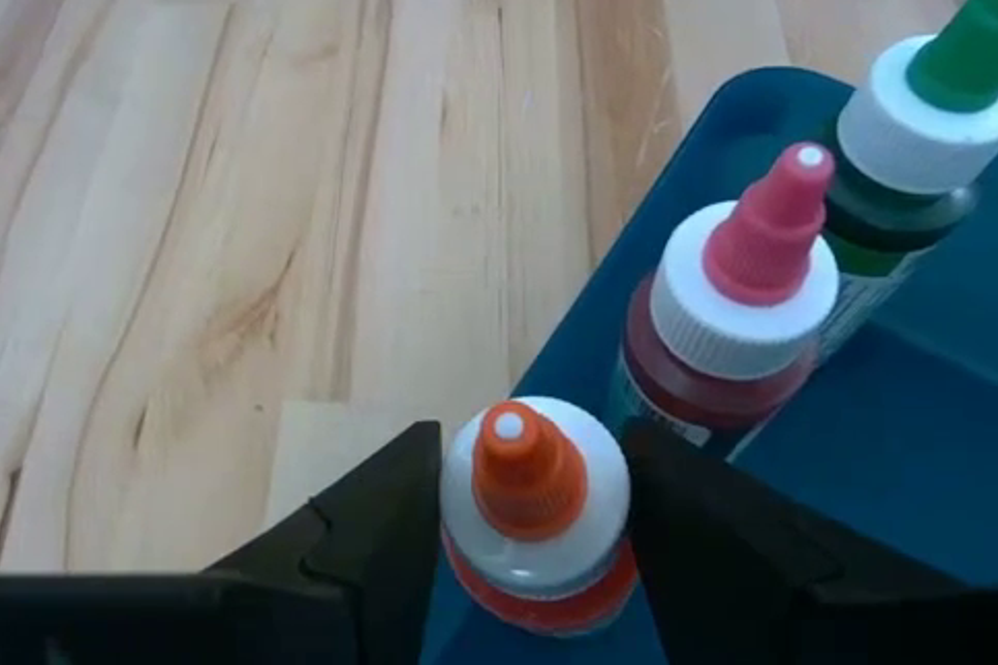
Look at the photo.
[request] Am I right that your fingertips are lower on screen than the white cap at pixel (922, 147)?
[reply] Yes
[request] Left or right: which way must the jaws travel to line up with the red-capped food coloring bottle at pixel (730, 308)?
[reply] Right
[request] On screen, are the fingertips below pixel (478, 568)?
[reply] No
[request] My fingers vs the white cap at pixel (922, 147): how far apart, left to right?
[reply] 6.8 cm to the right
